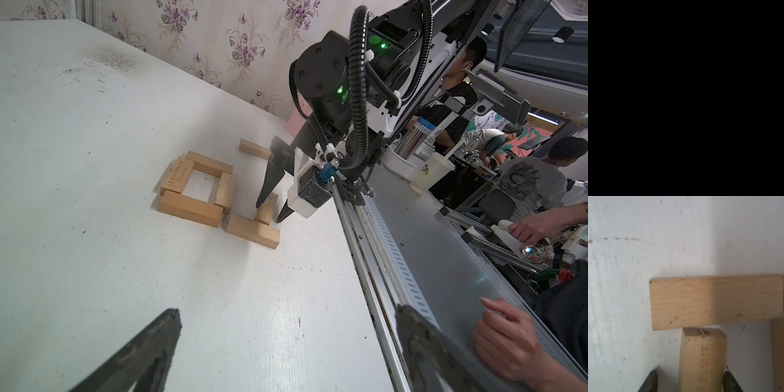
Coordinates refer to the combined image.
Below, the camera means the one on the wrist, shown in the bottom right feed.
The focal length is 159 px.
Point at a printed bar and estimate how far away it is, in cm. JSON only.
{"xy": [700, 346], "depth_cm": 8.5}
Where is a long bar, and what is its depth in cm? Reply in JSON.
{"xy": [716, 301], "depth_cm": 8.6}
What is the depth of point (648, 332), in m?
0.094
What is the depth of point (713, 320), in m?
0.087
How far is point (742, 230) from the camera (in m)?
0.097
